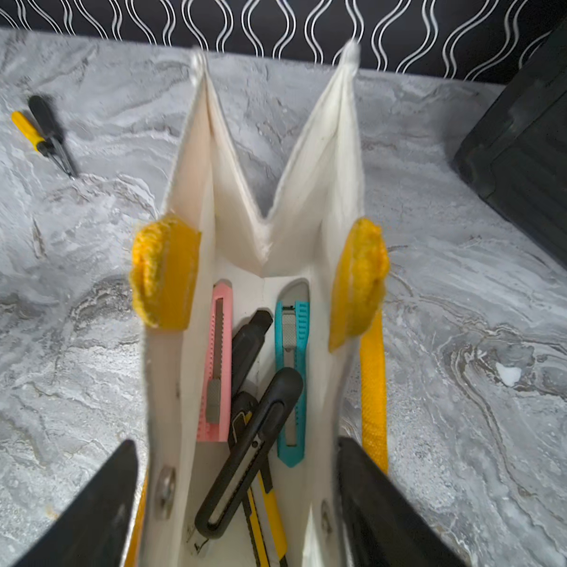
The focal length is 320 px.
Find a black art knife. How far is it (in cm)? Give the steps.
Pixel: (267, 422)
Edges: (234, 444), (265, 461)
Size in the image = √((265 − 234)² + (461 − 444)²) = 35 px
Actual size ≈ 3.0 cm
Distance from the camera = focal length × actual size / size in the image = 320 × 3.0 / 35 = 27.4 cm
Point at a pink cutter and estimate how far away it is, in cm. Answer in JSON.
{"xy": [218, 363], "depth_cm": 28.6}
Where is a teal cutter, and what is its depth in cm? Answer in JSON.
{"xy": [301, 333], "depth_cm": 30.7}
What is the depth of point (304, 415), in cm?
28.8
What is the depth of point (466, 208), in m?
0.345
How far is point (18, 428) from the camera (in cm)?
32.3
